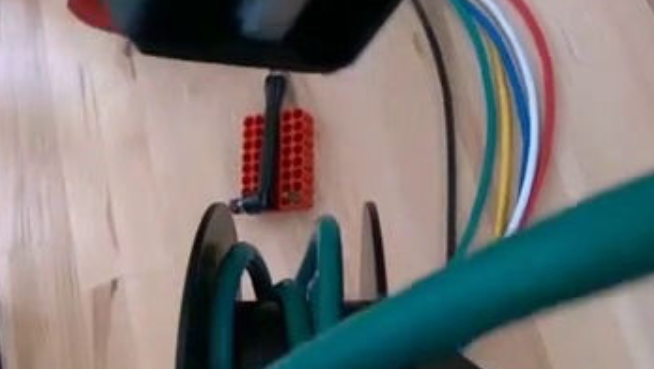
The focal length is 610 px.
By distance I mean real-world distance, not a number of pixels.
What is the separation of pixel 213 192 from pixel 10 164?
22.0 cm

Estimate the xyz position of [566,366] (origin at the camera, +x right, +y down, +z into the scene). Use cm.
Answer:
(12.5, 9.5, 31.2)

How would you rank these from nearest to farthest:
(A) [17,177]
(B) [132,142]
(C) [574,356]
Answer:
(C) [574,356], (B) [132,142], (A) [17,177]

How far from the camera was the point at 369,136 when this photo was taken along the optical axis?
1.278ft

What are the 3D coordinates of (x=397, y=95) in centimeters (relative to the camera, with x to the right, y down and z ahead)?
(4.4, -5.5, 38.8)

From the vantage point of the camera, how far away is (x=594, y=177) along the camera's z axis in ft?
1.082

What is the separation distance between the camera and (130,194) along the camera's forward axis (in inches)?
18.21

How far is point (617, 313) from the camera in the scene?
308 mm

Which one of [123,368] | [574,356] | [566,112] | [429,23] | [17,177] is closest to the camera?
[574,356]

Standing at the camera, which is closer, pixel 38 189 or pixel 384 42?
pixel 384 42

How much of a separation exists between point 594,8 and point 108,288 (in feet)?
1.230

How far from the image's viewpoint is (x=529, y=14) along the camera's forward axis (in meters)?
0.364

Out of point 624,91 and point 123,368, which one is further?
point 123,368

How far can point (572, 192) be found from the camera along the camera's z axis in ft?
1.090

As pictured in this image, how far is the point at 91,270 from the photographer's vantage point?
0.462 m

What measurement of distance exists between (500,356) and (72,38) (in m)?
0.431

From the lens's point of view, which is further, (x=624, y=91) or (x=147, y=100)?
(x=147, y=100)

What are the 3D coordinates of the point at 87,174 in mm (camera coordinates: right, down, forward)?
(-192, -8, 486)

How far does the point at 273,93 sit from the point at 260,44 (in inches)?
11.54

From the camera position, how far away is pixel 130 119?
47.9 centimetres

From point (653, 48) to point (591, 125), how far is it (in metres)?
0.051

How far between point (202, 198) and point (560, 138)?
0.787 feet

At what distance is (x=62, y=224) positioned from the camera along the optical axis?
485 mm
